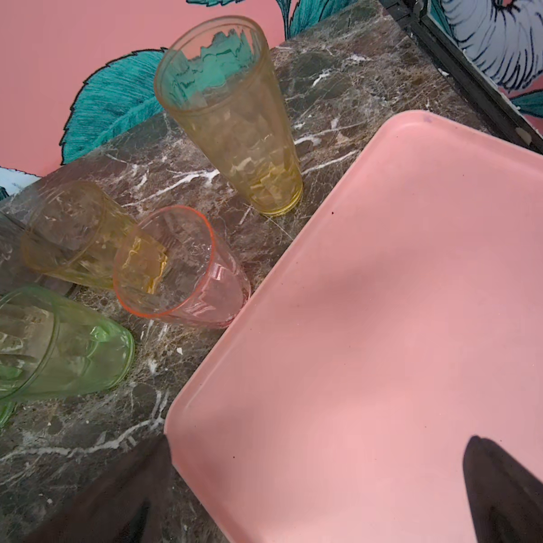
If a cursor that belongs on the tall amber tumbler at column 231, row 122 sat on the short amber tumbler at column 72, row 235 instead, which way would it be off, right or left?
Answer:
left
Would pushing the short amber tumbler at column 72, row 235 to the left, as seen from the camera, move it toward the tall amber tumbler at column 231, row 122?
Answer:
no
